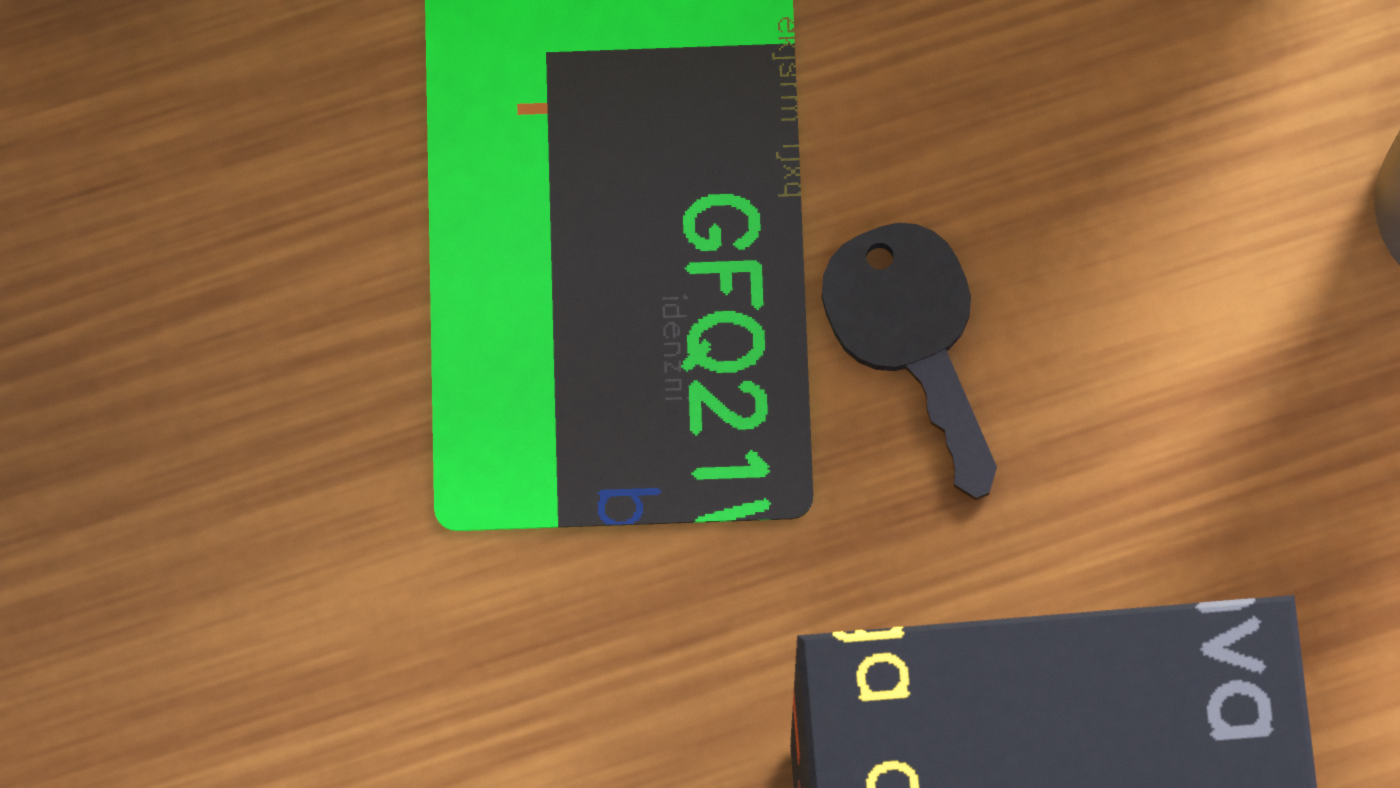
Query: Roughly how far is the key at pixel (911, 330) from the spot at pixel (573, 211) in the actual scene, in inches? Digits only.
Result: 2.0
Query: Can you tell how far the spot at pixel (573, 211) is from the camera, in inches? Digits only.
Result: 22.2
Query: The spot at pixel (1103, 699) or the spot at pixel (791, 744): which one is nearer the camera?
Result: spot at pixel (1103, 699)
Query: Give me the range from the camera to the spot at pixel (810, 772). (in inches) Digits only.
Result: 17.9
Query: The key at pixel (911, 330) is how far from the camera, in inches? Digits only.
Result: 21.9
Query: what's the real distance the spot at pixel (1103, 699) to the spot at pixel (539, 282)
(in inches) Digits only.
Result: 5.4
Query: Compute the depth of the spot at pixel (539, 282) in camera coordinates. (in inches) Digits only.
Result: 22.1
